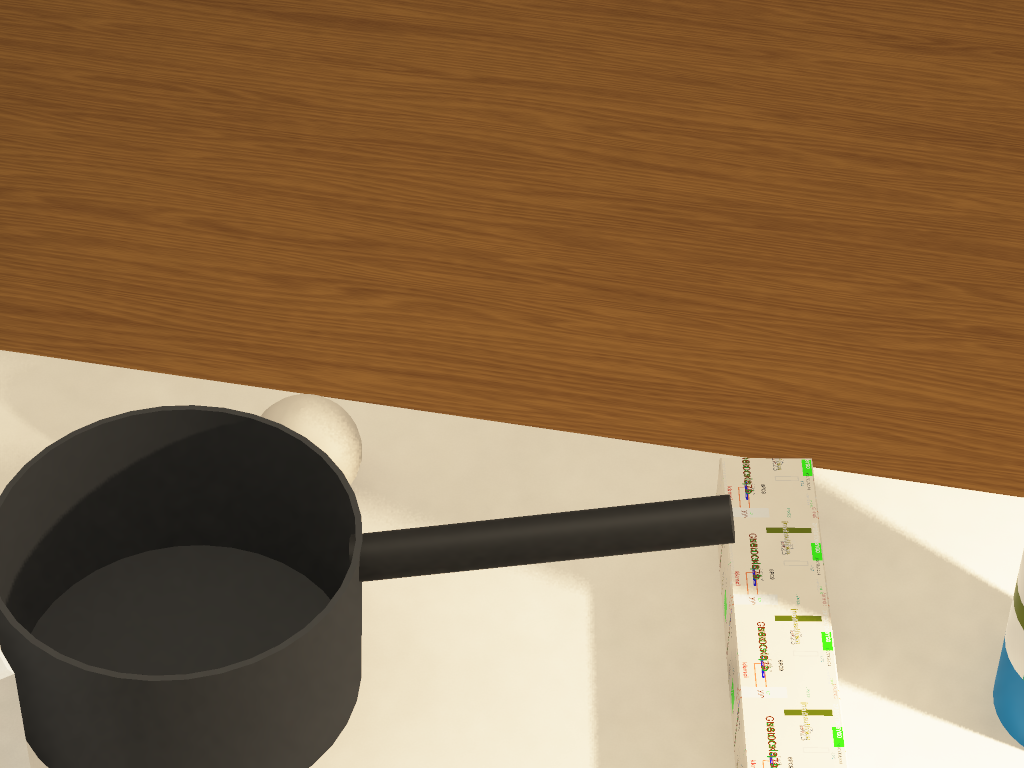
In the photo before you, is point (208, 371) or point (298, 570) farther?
point (208, 371)

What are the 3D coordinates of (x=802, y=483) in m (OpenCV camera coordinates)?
(0.143, 0.049, 1.308)

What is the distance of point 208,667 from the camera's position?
49.63 inches

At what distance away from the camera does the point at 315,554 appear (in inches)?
50.61

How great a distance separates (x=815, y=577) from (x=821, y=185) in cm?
146.2

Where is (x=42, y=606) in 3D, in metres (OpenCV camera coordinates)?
(-0.226, 0.107, 1.280)

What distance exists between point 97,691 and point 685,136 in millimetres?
1676

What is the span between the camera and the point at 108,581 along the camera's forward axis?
4.263 ft

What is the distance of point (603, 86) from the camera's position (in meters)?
2.80

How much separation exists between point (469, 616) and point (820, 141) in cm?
152.7

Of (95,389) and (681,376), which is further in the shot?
(681,376)

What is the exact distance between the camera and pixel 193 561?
1.31m

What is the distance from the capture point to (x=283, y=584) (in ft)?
4.26

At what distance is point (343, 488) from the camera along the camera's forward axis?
122.3 cm

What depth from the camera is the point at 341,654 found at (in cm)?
120.0

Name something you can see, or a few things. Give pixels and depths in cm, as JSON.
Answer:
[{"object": "pot", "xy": [228, 583], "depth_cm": 130.0}]

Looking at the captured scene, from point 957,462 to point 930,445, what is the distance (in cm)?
3.1

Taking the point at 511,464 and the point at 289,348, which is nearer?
the point at 511,464
